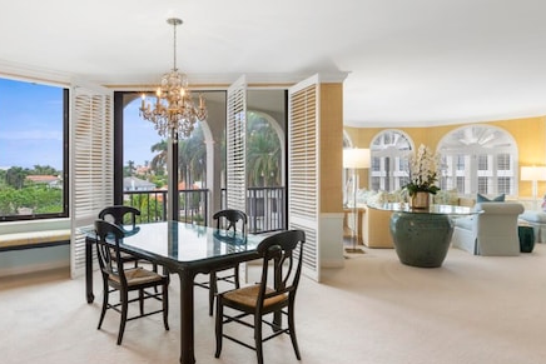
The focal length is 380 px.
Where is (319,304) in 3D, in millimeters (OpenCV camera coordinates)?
(437, 1191, 3826)

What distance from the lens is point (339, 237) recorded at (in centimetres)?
522

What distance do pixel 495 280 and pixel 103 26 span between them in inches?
202

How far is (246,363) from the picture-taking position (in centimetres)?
262

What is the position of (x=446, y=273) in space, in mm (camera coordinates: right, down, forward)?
(2159, 1153, 5171)

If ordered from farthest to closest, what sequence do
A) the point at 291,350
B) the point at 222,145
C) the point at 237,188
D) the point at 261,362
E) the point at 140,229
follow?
the point at 222,145 → the point at 237,188 → the point at 140,229 → the point at 291,350 → the point at 261,362

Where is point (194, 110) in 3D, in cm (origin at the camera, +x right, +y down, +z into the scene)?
(-75, -68, 357)

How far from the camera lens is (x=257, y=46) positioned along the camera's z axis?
3.98 m

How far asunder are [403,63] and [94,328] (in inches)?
173

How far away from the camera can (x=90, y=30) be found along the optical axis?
11.0ft

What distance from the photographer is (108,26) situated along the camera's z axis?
10.7 ft

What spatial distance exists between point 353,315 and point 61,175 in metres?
4.19

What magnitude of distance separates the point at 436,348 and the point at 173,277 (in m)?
2.99

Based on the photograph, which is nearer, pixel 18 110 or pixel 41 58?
pixel 41 58

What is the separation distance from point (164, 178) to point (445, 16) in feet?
14.1

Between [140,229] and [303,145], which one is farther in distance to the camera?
[303,145]

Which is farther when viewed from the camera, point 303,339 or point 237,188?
point 237,188

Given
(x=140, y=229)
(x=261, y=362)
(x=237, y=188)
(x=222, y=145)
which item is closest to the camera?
(x=261, y=362)

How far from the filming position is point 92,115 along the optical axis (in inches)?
178

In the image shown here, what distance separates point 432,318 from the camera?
142 inches

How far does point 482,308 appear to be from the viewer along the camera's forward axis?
3.94 metres

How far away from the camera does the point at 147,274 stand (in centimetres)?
316

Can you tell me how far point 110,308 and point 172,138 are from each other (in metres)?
1.96
